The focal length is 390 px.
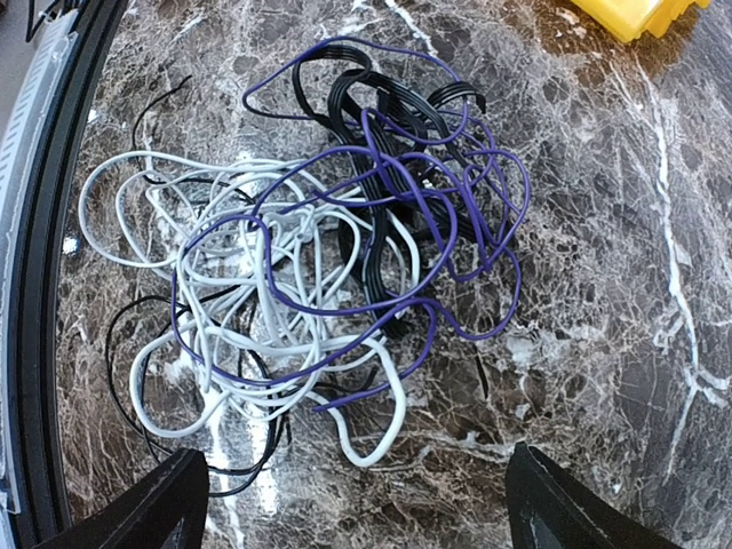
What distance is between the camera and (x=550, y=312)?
14.7cm

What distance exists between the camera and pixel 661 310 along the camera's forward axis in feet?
0.450

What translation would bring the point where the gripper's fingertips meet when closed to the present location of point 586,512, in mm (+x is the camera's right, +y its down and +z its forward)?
(44, -6, -37)

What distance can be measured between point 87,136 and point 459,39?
24.7 centimetres

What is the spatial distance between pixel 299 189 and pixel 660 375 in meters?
0.181

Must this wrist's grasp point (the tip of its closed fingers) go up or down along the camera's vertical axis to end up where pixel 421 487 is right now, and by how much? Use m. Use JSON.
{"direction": "down", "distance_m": 0.032}

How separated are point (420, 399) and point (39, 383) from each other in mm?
220

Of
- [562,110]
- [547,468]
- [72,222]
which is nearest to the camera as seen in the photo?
[547,468]

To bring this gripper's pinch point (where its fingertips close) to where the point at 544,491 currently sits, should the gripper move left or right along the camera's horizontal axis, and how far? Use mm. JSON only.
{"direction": "right", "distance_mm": 42}

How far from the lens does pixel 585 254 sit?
0.490ft

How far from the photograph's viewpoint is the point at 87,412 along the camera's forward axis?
0.554 feet

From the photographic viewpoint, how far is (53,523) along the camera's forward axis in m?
0.157

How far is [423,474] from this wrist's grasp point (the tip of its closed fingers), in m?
0.060

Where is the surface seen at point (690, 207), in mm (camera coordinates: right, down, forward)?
(167, -34, 144)

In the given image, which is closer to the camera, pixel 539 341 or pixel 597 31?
pixel 539 341

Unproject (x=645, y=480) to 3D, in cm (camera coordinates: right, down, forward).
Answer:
(12.6, 8.9, 12.2)

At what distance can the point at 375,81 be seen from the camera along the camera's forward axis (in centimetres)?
15.1

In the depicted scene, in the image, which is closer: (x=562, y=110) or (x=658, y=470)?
(x=658, y=470)

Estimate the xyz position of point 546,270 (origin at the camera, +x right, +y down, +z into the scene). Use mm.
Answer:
(80, -2, 151)

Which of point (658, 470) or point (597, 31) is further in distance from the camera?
point (597, 31)

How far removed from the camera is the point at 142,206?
191mm

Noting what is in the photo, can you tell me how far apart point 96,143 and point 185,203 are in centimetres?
10.7

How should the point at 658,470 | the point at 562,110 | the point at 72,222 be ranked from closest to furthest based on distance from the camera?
the point at 658,470 → the point at 562,110 → the point at 72,222

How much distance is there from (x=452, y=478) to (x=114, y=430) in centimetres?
16.4

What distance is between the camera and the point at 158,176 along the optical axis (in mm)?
193

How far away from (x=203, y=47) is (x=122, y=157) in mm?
91

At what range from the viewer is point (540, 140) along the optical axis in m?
0.164
